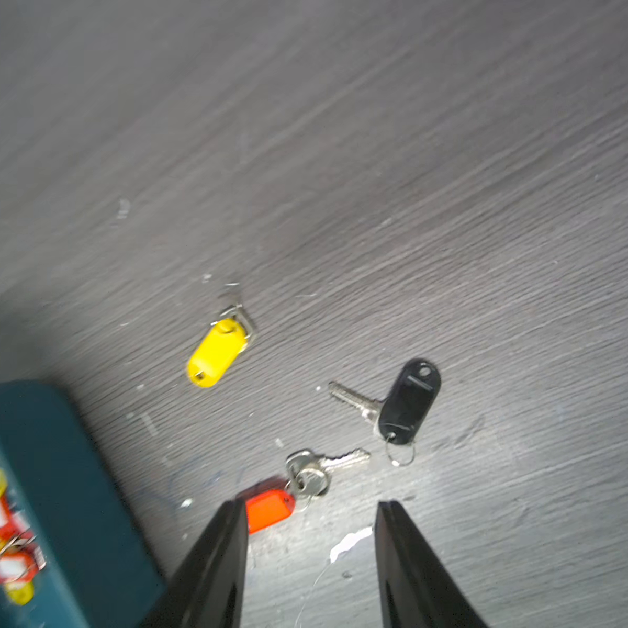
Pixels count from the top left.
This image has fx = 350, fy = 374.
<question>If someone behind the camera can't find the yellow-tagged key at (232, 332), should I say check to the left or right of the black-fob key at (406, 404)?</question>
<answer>left</answer>
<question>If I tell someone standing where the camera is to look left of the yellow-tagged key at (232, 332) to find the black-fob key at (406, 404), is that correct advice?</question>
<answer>no</answer>
